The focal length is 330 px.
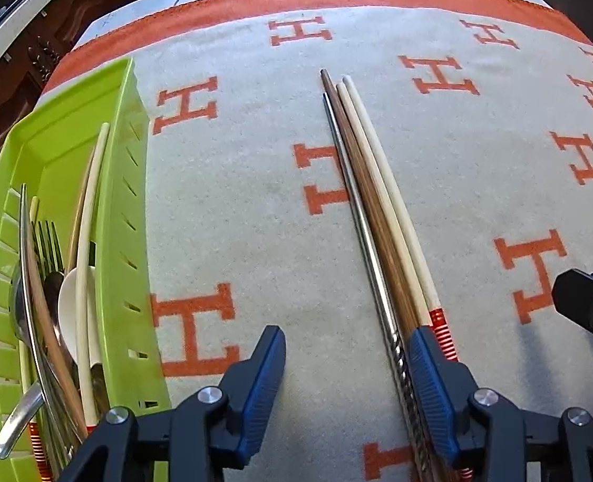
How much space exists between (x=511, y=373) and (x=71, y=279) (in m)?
0.20

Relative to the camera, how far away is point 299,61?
20.3 centimetres

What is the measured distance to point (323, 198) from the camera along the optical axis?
0.517 feet

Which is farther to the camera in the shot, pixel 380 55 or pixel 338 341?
pixel 380 55

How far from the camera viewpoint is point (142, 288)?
0.14 m

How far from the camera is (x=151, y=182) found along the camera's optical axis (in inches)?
6.85

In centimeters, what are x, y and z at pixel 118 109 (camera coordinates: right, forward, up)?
(-9.3, 13.7, 6.6)

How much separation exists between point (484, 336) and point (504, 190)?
0.273ft

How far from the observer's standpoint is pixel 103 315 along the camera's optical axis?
3.78 inches

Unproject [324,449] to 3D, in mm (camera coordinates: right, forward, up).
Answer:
(9, 113, -85)

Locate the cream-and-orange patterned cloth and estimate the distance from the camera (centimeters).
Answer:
(477, 192), 15.1 centimeters

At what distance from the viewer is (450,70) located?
19.1cm

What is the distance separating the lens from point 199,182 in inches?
6.66

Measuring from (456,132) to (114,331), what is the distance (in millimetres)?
199

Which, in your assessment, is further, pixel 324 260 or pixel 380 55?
pixel 380 55

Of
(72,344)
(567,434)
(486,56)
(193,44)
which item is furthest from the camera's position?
(193,44)

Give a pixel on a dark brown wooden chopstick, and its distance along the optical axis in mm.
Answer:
(372, 208), 148 mm

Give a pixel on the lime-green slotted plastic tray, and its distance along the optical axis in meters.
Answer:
(132, 213), 0.147 meters

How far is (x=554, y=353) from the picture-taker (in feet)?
0.37

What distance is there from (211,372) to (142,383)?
33 mm
